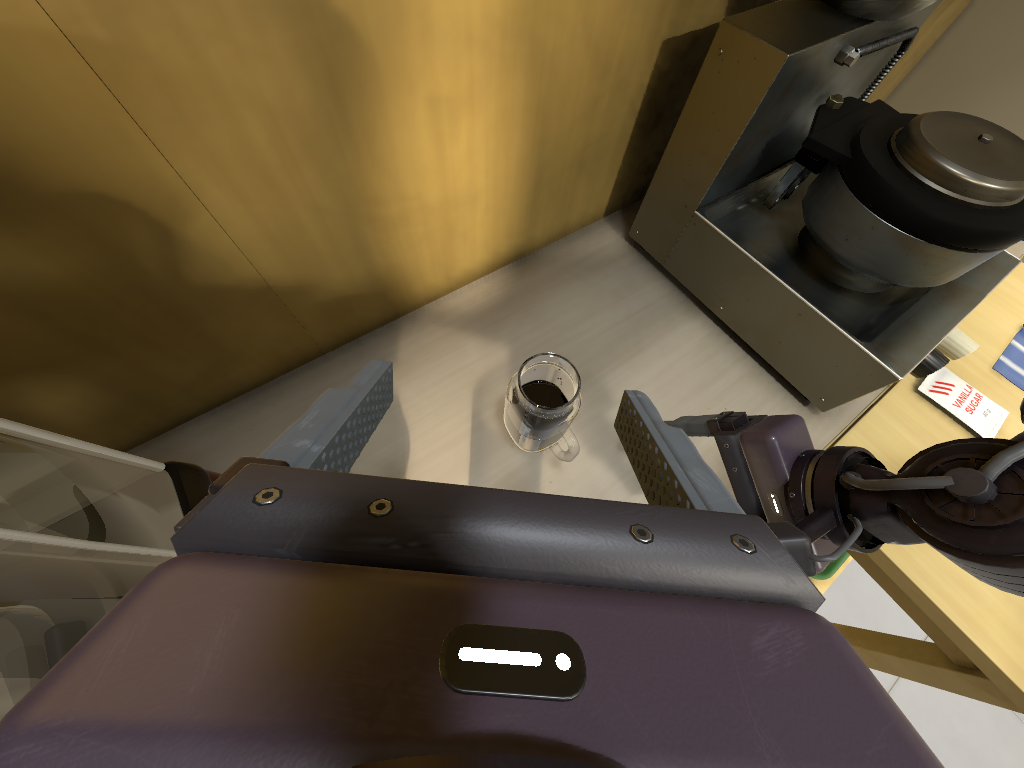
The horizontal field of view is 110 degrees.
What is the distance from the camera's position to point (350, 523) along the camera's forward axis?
0.209 ft

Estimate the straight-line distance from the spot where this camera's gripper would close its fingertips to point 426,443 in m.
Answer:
0.321

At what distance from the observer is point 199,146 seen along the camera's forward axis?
0.261 meters

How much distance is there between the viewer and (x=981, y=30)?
2.917ft

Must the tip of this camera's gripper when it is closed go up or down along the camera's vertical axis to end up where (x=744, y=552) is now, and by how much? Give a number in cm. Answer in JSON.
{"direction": "down", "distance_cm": 2.8}

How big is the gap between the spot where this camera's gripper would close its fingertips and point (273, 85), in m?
0.295

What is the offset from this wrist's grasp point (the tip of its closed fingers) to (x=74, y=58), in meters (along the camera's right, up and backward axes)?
(-0.245, 0.188, -0.039)

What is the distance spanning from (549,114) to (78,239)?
17.45 inches

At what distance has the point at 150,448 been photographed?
436mm

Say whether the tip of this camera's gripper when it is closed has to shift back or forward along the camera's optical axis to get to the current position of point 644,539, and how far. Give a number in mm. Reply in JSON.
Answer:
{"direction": "back", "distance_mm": 95}

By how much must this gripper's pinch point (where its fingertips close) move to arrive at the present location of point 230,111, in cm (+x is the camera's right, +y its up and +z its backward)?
(-19.9, 20.0, -9.3)

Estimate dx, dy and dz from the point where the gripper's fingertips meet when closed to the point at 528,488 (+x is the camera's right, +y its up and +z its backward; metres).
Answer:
(0.022, -0.124, -0.278)

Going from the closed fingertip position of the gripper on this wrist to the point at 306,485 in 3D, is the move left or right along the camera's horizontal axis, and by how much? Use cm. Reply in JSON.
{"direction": "left", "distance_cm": 3.8}

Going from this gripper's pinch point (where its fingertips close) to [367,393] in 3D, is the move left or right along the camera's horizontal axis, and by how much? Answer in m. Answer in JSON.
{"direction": "left", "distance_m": 0.050}

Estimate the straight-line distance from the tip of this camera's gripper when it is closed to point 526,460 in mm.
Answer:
308

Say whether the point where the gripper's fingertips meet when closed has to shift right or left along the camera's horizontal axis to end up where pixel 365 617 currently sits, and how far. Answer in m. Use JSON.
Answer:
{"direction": "left", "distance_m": 0.018}

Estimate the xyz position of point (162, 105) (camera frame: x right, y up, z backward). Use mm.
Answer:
(-229, 183, -235)

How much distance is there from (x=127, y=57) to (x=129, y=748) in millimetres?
346

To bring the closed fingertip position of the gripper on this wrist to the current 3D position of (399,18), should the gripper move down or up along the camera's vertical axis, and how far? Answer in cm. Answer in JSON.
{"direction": "up", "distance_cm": 28.1}

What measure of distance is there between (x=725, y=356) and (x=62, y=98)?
0.685m
